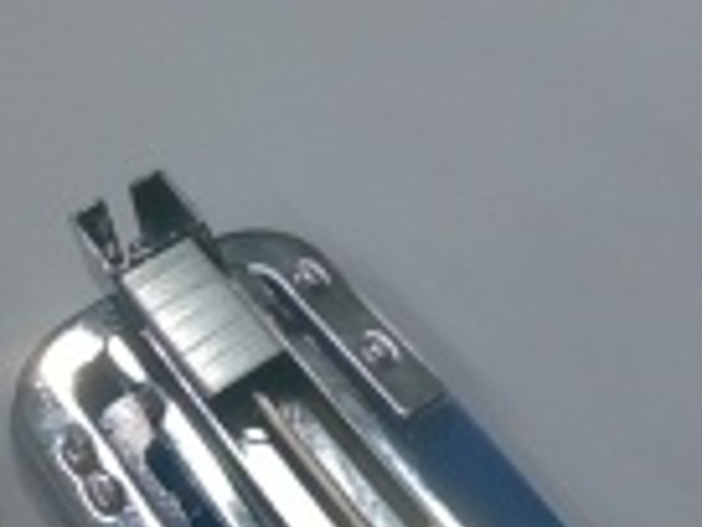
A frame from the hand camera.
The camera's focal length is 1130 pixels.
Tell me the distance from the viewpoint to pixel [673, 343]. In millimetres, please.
182 mm.
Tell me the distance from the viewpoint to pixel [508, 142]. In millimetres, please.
213 mm.
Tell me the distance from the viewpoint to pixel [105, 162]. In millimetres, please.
217 mm.
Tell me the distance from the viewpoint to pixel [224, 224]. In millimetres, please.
205 mm.
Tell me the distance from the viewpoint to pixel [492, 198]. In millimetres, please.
205 mm.
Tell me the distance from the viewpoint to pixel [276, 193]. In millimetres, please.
209 mm.
